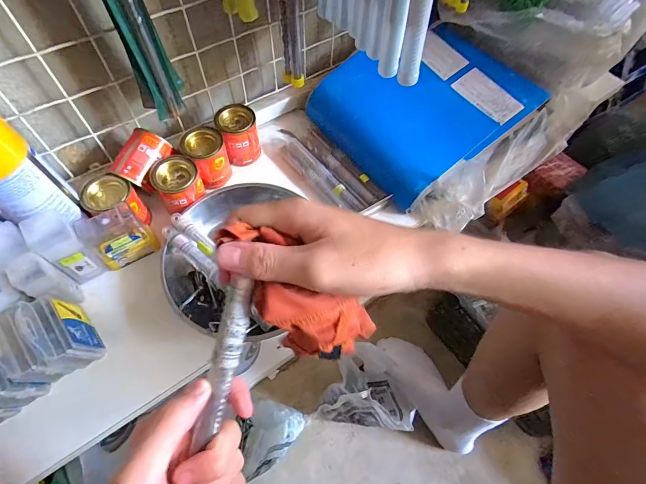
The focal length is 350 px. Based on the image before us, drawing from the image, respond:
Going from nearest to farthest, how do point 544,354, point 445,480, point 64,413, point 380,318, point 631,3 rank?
point 544,354 < point 64,413 < point 631,3 < point 445,480 < point 380,318

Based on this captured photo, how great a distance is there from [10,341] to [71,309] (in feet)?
0.180

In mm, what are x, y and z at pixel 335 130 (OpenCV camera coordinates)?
(19, -167, 527)

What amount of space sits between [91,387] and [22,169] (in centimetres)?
24.5

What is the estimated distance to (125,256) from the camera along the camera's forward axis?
42.9 cm

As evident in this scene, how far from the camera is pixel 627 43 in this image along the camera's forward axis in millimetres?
587

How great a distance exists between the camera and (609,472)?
0.302 m

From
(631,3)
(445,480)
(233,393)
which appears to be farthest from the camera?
(445,480)

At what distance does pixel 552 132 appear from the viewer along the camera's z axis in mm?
559

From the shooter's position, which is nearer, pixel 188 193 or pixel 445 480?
pixel 188 193

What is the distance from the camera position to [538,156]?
21.36 inches

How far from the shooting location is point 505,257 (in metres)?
0.222

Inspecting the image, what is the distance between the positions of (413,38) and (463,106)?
0.220 metres

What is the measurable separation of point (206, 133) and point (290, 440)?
1.688 feet

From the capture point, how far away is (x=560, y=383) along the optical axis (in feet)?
1.075

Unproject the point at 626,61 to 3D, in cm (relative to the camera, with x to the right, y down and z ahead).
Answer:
(75.1, -44.6, 87.2)

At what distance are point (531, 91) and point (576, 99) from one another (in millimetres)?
85

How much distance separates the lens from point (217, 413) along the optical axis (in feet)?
0.745

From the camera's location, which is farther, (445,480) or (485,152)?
(445,480)

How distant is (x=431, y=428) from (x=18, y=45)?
801mm

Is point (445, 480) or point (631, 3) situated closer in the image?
point (631, 3)

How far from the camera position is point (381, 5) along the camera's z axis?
1.157 feet

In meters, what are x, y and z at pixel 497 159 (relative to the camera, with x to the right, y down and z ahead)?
(0.260, -0.123, 0.525)
